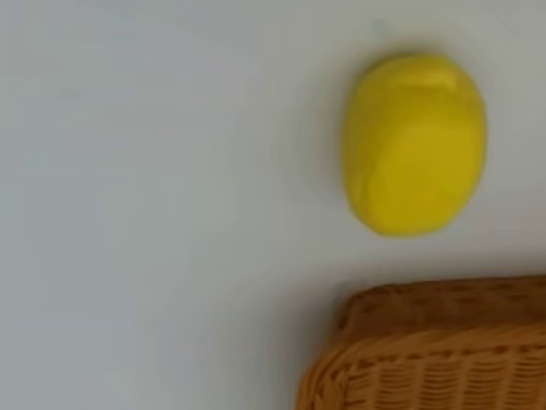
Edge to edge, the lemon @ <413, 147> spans 6.1 centimetres.
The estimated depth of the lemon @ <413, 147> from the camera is 41.9 centimetres.
